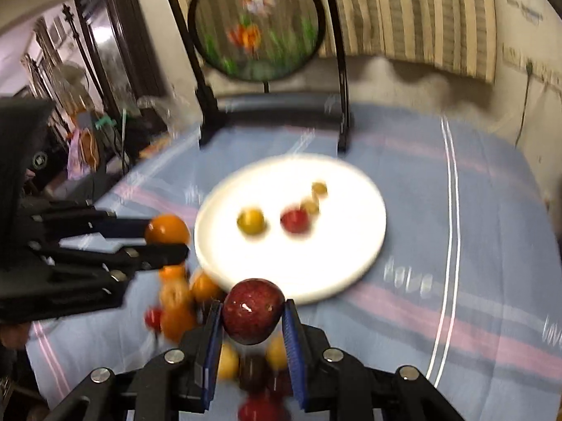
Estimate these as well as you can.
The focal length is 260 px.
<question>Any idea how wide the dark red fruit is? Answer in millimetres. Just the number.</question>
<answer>26</answer>
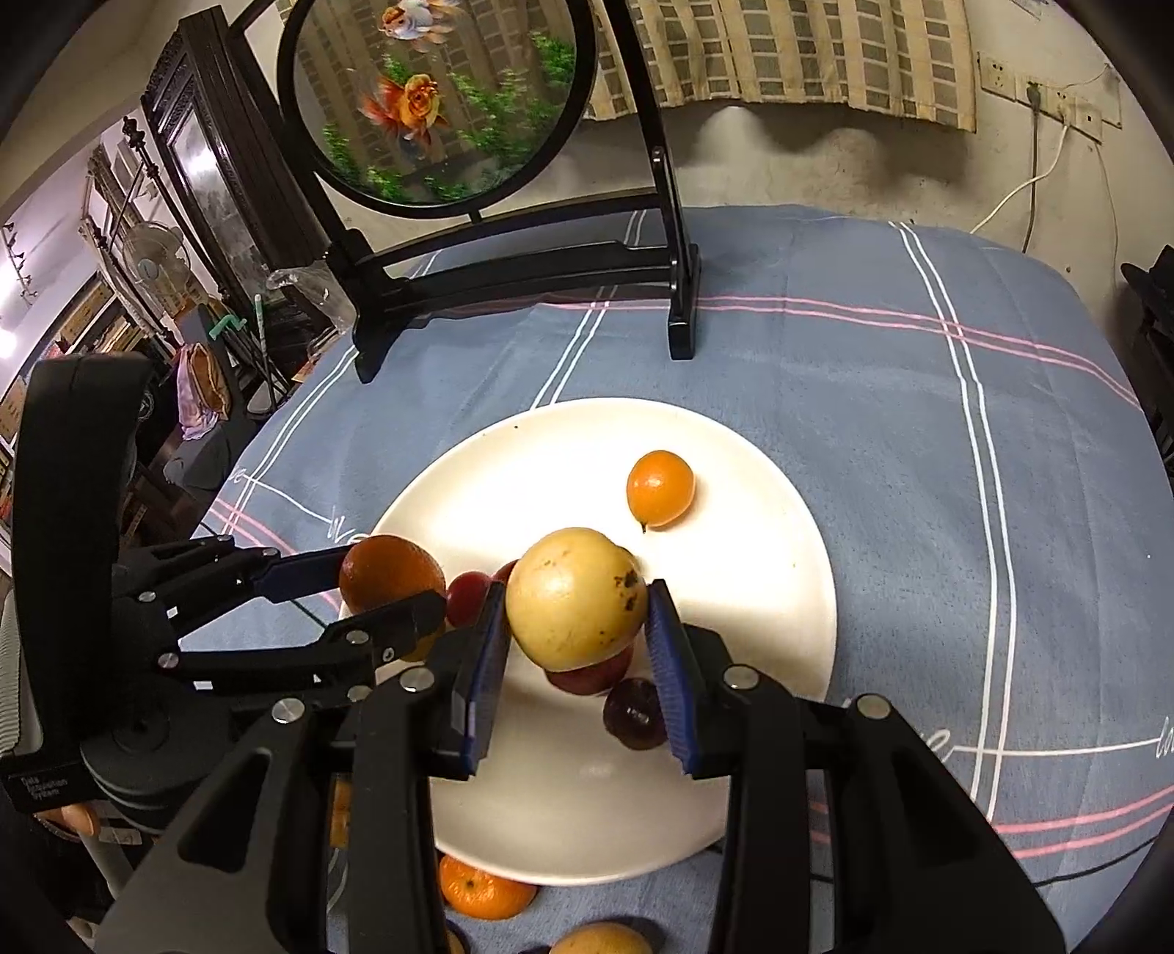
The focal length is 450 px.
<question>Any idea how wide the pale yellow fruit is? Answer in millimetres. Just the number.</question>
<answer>33</answer>
